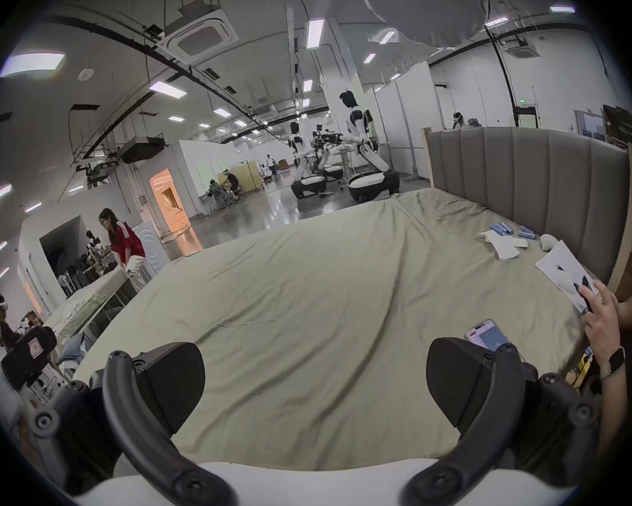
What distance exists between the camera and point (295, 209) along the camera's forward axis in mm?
3531

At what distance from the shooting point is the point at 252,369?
1.181ft

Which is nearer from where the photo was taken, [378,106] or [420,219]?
[420,219]

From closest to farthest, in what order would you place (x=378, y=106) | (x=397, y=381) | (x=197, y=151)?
1. (x=397, y=381)
2. (x=378, y=106)
3. (x=197, y=151)

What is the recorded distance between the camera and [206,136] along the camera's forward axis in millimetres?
6673

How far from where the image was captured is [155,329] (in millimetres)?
547

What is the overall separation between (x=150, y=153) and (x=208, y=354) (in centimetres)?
819.5

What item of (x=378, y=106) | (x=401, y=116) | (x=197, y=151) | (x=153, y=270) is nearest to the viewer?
(x=153, y=270)

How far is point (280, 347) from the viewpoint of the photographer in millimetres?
401

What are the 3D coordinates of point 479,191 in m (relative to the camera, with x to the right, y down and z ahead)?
(0.737, -0.269, 0.670)

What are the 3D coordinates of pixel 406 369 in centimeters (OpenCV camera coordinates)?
(15.5, 19.9, 28.1)

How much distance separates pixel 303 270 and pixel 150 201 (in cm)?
864.8

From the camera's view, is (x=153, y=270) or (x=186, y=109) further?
(x=186, y=109)

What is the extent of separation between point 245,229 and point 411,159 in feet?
10.741

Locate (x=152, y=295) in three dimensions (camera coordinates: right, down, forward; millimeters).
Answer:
(-876, 234, 818)

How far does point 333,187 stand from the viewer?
4215 millimetres

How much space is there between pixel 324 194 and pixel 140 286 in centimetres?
329.3

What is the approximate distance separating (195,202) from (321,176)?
5.289 m

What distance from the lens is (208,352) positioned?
41.9 cm

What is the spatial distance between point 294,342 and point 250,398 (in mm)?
155

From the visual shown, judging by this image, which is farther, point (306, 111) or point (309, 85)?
point (306, 111)

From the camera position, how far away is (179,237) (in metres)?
5.241

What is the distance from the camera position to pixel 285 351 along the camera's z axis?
38.8 centimetres
